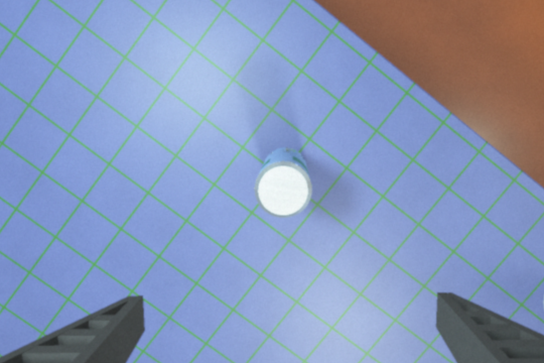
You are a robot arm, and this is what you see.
the can at pixel (283, 184) ahead of fingertips along the gripper's axis: 0.236 metres
the spot at (223, 16) distance from fingertips: 0.417 metres
the spot at (399, 180) side relative to gripper (left/right): right
the can at pixel (283, 184) sideways correction: left by 0.006 metres
range to the spot at (274, 235) from gripper tips: 0.383 metres
the spot at (399, 180) depth (from camera): 0.507 metres
